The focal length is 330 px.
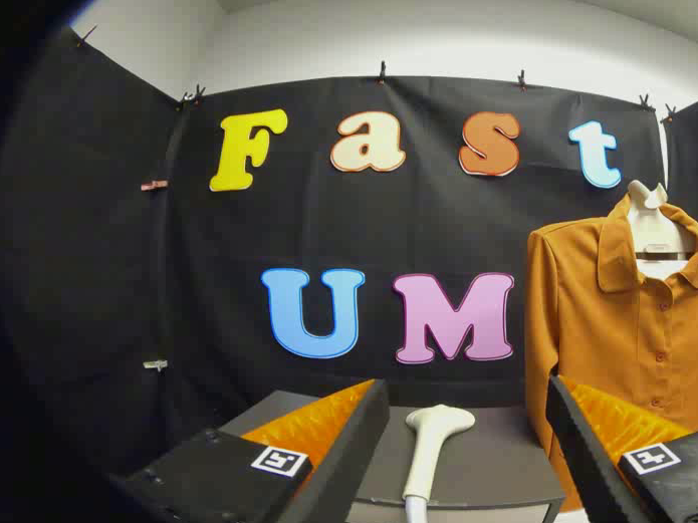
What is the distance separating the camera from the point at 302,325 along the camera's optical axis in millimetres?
987

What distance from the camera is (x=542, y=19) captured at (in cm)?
88.0

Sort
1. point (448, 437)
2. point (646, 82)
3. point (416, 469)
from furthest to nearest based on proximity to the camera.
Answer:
point (646, 82) > point (448, 437) > point (416, 469)

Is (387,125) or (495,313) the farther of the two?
(387,125)

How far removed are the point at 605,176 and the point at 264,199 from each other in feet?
3.717

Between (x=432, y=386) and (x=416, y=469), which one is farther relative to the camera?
(x=432, y=386)

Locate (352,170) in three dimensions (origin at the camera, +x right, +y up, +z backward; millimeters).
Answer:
(-3, 314, -973)

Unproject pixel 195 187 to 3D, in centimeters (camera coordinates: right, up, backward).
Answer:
(-56.9, 27.4, -105.3)

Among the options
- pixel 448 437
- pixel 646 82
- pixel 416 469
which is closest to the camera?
pixel 416 469

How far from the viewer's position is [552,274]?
38.6cm

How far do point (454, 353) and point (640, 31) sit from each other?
78.76 inches

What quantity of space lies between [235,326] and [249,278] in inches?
7.32

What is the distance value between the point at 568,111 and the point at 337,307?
1091mm

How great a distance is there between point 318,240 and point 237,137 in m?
0.522

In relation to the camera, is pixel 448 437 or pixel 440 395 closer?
pixel 448 437

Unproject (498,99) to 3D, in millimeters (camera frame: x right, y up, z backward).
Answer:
(457, 633, -897)

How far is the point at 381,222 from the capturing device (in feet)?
3.136

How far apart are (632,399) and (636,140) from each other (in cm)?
112.8

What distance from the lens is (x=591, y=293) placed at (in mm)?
361

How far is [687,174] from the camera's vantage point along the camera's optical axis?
668mm

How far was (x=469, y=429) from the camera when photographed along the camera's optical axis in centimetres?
48.0

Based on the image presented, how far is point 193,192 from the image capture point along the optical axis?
3.458ft

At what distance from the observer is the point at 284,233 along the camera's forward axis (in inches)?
39.27
